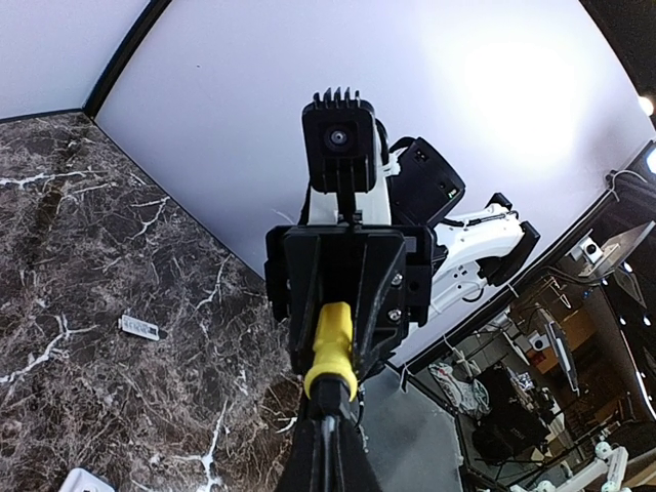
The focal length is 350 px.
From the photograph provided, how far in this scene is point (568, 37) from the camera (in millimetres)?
527

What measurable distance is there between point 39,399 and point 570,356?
2.980 feet

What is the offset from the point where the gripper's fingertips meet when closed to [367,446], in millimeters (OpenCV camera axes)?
(84, 305, 471)

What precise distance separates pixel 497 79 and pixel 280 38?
0.44 metres

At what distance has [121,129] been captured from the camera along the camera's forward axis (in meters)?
0.70

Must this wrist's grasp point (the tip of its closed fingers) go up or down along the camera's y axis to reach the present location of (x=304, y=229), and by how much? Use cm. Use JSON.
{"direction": "up", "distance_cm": 6.5}

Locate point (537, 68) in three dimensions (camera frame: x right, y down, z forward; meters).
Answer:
(0.452, -0.371, 0.567)

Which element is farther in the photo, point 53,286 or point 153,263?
point 153,263

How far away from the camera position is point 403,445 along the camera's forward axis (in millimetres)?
633

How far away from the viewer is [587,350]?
3577 mm

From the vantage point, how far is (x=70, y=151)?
0.51 meters

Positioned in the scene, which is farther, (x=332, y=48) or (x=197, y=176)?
(x=197, y=176)

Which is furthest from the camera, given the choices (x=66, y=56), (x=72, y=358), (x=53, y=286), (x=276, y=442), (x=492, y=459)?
(x=492, y=459)

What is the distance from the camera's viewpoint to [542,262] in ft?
2.33

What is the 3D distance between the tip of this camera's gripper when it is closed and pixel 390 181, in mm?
205

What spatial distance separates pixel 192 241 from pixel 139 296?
201 mm

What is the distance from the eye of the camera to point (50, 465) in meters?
0.21

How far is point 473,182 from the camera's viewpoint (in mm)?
674

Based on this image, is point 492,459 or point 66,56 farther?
point 492,459

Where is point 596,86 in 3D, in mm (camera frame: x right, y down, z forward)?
(612, -356, 554)

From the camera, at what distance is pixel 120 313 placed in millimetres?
402

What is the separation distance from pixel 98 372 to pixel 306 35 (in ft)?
2.15

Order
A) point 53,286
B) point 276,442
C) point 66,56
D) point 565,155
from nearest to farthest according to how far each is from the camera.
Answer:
point 53,286, point 276,442, point 66,56, point 565,155

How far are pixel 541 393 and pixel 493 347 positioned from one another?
0.85m

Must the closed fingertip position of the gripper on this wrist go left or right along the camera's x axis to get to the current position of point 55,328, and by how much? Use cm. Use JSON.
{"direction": "left", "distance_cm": 30.0}

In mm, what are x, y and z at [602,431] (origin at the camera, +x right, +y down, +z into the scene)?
(2918, 1895, 2460)

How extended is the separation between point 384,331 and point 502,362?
13.348 ft
